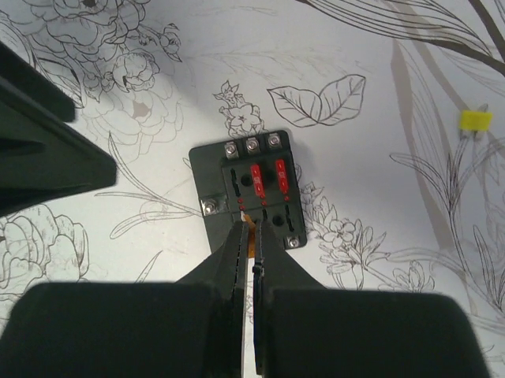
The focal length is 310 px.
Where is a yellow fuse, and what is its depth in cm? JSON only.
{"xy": [474, 121], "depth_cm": 21.0}
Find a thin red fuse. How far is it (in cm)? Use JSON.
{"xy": [279, 164], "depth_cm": 20.0}
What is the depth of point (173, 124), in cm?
21.8
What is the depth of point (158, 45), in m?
0.210
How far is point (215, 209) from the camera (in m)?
0.220
